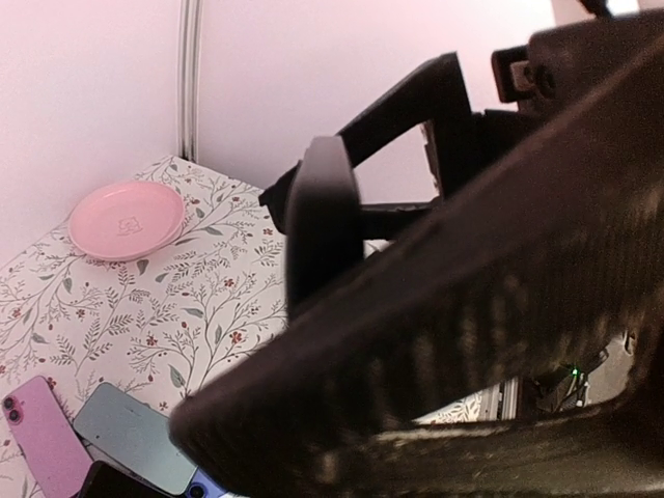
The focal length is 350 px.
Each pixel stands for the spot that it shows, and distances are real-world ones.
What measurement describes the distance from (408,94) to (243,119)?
610mm

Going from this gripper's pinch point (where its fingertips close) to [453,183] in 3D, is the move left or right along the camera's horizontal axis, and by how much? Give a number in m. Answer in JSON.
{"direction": "right", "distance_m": 0.042}

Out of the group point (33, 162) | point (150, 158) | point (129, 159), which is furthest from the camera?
point (150, 158)

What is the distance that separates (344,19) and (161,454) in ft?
2.02

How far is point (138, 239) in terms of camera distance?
495 millimetres

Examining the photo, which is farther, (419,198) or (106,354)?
(419,198)

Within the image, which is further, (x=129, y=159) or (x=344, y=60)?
(x=129, y=159)

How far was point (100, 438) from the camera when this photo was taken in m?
0.27

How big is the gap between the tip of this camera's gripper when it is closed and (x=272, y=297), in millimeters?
390

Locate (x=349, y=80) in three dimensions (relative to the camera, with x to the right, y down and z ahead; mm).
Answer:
(33, -264, 530)

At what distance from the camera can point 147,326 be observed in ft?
1.30

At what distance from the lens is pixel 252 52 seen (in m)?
0.56

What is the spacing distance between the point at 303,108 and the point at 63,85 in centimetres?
40.4

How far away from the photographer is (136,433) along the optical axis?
0.934 feet

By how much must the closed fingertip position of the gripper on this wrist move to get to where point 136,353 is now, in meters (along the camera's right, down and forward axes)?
(-0.228, 0.077, 0.271)

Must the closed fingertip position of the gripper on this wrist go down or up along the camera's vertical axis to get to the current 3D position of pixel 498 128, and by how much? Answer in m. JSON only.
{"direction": "up", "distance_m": 0.092}

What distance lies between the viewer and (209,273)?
1.582 ft

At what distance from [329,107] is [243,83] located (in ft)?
0.58

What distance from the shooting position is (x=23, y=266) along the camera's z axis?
404 millimetres

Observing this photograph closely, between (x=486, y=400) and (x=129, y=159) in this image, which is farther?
(x=129, y=159)

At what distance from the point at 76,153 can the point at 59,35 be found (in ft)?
0.64

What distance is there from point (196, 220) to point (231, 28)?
0.35 m

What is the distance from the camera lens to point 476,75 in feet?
1.47

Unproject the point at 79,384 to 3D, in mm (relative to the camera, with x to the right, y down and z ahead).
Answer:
(-285, 160, 313)

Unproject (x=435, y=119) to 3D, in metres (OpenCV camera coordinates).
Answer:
(0.035, -0.041, 0.108)

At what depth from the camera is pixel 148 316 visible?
0.41 metres

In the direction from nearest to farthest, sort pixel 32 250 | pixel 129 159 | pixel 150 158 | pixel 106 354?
1. pixel 106 354
2. pixel 32 250
3. pixel 129 159
4. pixel 150 158
